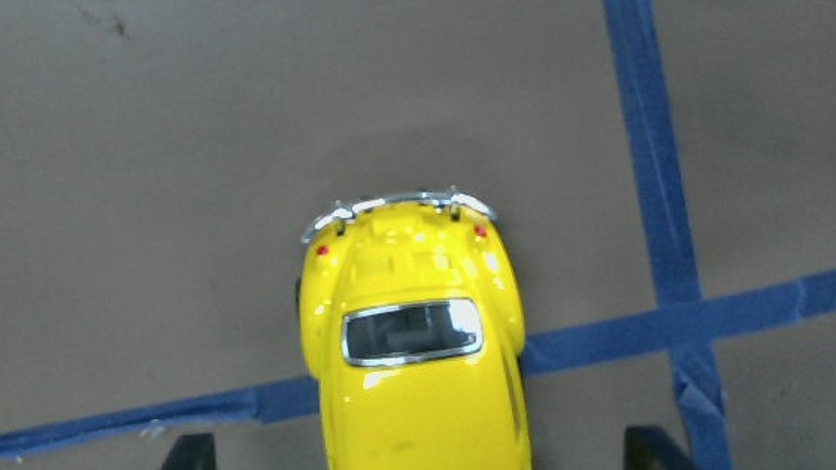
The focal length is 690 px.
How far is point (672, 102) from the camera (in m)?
0.153
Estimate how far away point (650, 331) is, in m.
0.162
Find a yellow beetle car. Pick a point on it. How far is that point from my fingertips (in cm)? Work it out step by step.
Where the fingertips would meet: at (415, 446), depth ≈ 16.0 cm
Yellow beetle car: at (409, 300), depth ≈ 13.5 cm
Ahead = object depth − fingertip depth = 13.5 − 16.0 = -2.5 cm
Right of the fingertips ≈ -0.3 cm
Down from the fingertips ≈ -3.7 cm
Straight-line distance = √(ahead² + right² + down²) = √((-2.5)² + (-0.3)² + (-3.7)²) = 4.5 cm
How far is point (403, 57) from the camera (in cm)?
15.5
